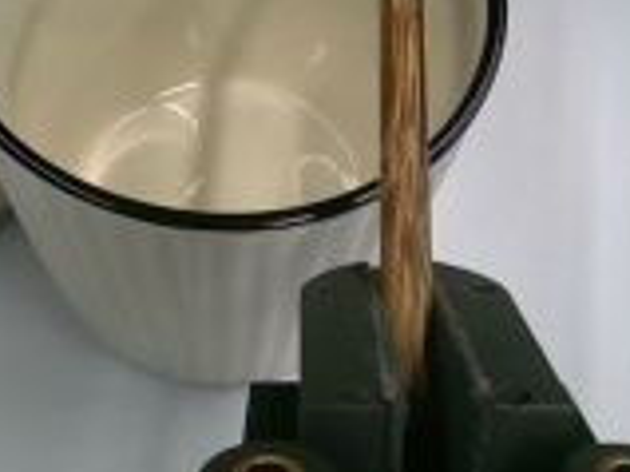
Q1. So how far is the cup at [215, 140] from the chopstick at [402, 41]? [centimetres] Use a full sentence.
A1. The distance from the cup at [215, 140] to the chopstick at [402, 41] is 11.8 centimetres.

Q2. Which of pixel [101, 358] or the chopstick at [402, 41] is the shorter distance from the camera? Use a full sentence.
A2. Between pixel [101, 358] and the chopstick at [402, 41], the one more in the foreground is the chopstick at [402, 41].

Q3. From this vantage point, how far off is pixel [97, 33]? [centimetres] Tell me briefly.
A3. The distance from the camera to pixel [97, 33] is 19.1 centimetres.

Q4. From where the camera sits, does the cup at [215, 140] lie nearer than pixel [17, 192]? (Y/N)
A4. N

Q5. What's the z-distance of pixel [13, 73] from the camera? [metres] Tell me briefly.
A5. Measured from the camera, pixel [13, 73] is 0.164 metres away.

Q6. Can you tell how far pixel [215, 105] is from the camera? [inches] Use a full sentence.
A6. Seen from the camera, pixel [215, 105] lies at a depth of 8.9 inches.

